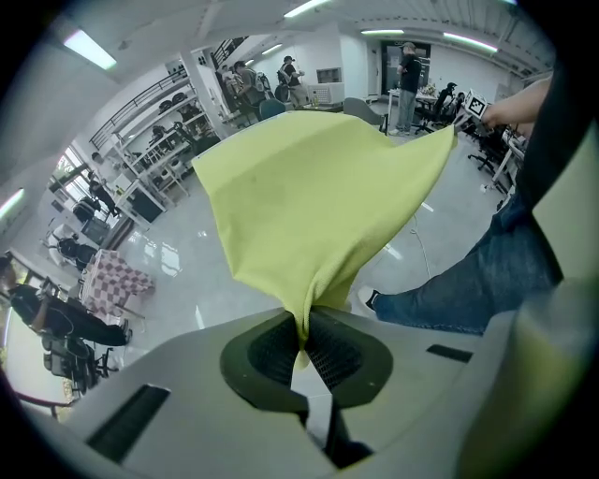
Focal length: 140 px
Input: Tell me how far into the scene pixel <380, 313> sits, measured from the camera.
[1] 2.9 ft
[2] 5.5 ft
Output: [1]
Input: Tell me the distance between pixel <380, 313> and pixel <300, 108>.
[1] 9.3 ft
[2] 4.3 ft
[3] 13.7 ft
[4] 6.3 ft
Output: [1]
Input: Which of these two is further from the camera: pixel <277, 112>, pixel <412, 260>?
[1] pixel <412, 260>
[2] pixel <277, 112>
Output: [2]
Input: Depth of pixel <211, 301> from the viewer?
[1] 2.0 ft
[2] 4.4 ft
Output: [2]
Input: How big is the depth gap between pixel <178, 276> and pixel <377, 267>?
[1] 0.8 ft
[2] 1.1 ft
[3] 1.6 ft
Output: [2]
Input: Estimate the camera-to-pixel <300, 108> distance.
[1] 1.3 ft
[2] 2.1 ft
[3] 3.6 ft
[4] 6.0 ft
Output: [4]
